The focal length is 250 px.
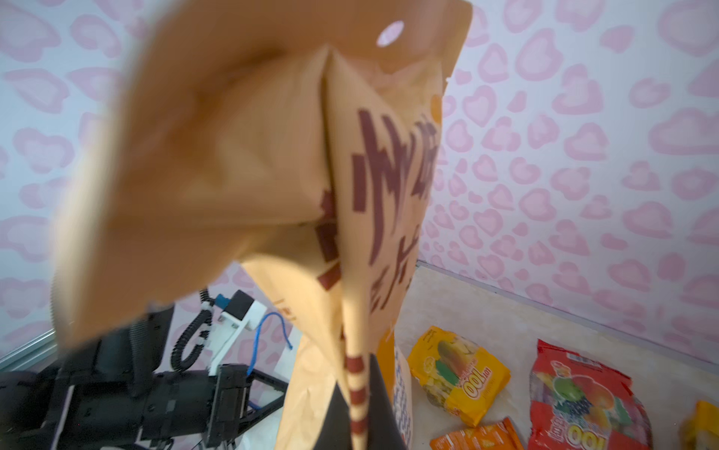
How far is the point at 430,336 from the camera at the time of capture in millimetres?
587

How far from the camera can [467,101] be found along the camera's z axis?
1.810 ft

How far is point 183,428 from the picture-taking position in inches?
9.71

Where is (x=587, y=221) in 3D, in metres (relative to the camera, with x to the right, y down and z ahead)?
(0.444, -0.008, 0.484)

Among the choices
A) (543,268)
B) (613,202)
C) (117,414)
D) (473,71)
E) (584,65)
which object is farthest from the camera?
(543,268)

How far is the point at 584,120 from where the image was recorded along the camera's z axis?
1.389 ft

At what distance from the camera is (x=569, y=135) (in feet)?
1.465

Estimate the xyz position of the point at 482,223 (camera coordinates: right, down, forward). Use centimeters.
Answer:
(33.0, -0.7, 66.0)

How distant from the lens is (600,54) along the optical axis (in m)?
0.378

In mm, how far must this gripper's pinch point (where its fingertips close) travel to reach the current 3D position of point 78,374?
265

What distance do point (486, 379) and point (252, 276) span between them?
550 mm

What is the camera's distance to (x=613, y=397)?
0.386m

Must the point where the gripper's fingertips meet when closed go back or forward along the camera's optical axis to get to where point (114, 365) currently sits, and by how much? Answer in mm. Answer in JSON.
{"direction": "forward", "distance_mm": 123}

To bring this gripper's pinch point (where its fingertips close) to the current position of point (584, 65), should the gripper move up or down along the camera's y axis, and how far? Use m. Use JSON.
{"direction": "up", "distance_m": 0.288}

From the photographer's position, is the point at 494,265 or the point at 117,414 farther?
the point at 494,265

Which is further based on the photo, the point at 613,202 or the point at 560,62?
the point at 613,202

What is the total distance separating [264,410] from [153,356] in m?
0.137

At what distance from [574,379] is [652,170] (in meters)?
0.336

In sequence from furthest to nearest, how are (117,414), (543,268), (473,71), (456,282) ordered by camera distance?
1. (456,282)
2. (543,268)
3. (473,71)
4. (117,414)

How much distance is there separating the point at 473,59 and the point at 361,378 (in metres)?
0.610

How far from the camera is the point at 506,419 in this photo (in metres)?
0.445

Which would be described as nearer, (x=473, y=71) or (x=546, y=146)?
(x=546, y=146)

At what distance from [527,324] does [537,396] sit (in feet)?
0.654

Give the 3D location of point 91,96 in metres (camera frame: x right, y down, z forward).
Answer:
(-0.447, -0.204, 0.421)

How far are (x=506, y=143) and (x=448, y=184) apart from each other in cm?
18.2

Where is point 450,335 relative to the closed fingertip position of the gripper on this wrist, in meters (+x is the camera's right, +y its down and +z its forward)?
(0.212, 0.181, 0.475)

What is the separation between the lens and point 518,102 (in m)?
0.482
